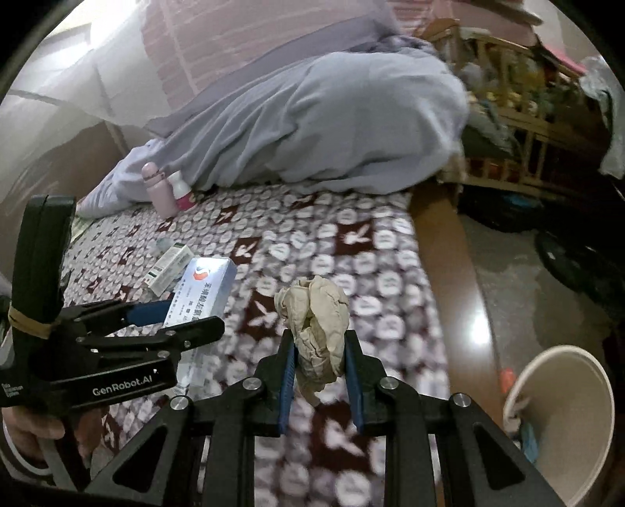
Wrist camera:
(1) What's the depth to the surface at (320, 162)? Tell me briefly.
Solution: The surface at (320, 162) appears at a camera distance of 311 mm.
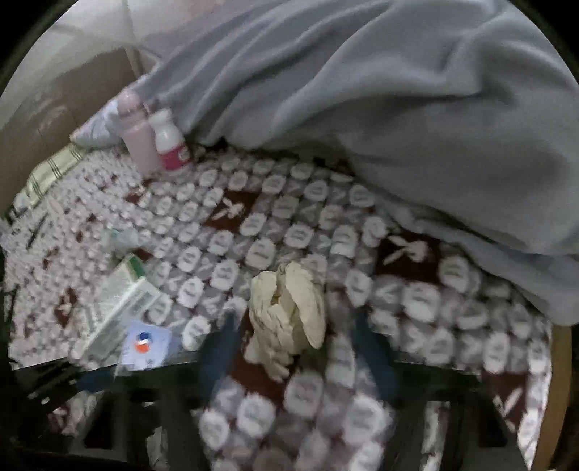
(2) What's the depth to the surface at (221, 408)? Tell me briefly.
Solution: The surface at (221, 408) appears at a camera distance of 117 mm.
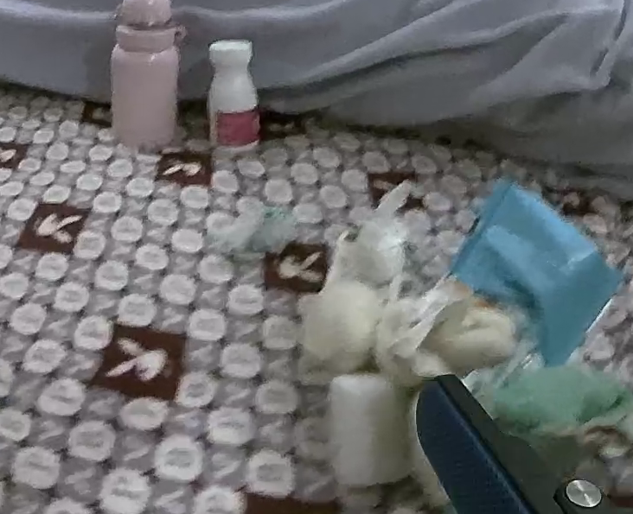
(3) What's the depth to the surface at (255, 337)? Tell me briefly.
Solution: The surface at (255, 337) appears at a camera distance of 348 mm.
